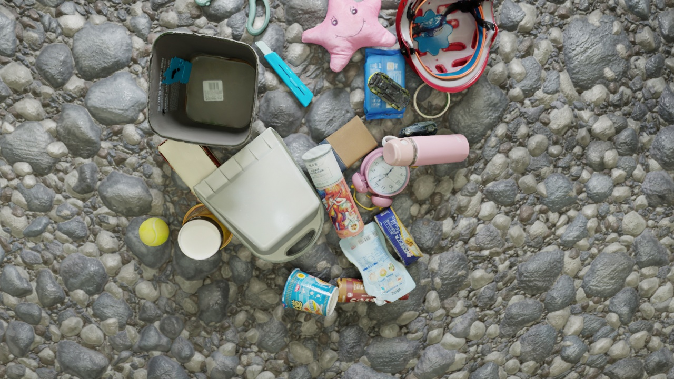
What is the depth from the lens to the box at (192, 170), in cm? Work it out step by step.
Edge pixels: (167, 139), (202, 180)
Physical size across the view ≈ 11.9 cm
Size in the image = sqrt((202 - 167)^2 + (180 - 139)^2) = 54 px
Focal length ≈ 480 px
Distance from the camera = focal length * physical size / size in the image = 480 * 11.9 / 54 = 105.8 cm
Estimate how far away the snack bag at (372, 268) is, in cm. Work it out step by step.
Edge pixels: (364, 224), (406, 294)
Physical size across the view ≈ 19.3 cm
Size in the image = sqrt((406 - 364)^2 + (294 - 224)^2) = 82 px
Distance from the camera = focal length * physical size / size in the image = 480 * 19.3 / 82 = 113.0 cm
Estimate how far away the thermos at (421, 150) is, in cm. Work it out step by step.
Edge pixels: (382, 151), (469, 149)
Physical size across the view ≈ 19.6 cm
Size in the image = sqrt((469 - 382)^2 + (151 - 149)^2) = 87 px
Distance from the camera = focal length * physical size / size in the image = 480 * 19.6 / 87 = 108.1 cm
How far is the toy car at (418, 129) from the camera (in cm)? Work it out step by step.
Edge pixels: (399, 132), (437, 129)
Physical size across the view ≈ 8.9 cm
Size in the image = sqrt((437 - 399)^2 + (132 - 129)^2) = 38 px
Distance from the camera = focal length * physical size / size in the image = 480 * 8.9 / 38 = 112.4 cm
